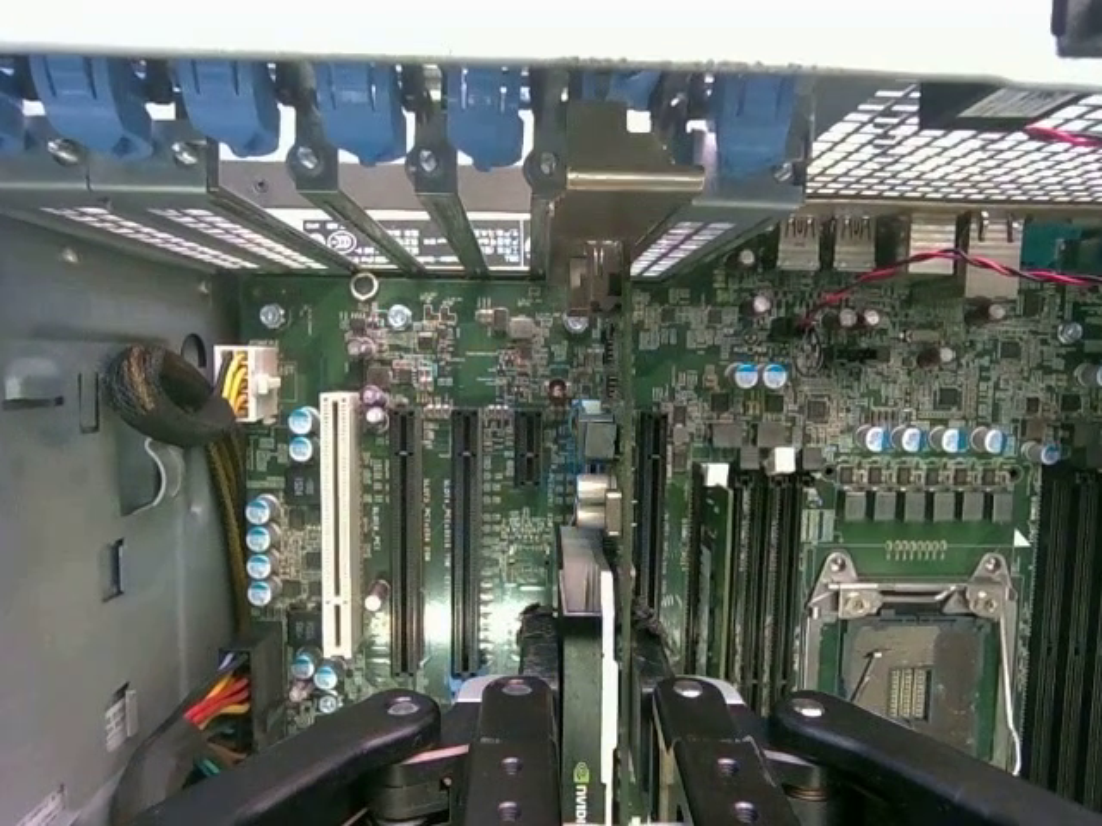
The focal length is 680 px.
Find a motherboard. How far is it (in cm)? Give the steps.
Location: (823, 472)
Edges: (248, 477), (1041, 520)
Size in pixels = √((1041 − 248)² + (520 − 477)²) = 794 px
Physical size ≈ 27.4 cm
Distance = focal length × physical size ÷ size in pixels = 680 × 27.4 ÷ 794 = 23.5 cm
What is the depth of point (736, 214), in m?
0.124
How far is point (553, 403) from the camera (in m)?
0.227
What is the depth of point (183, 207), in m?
0.123
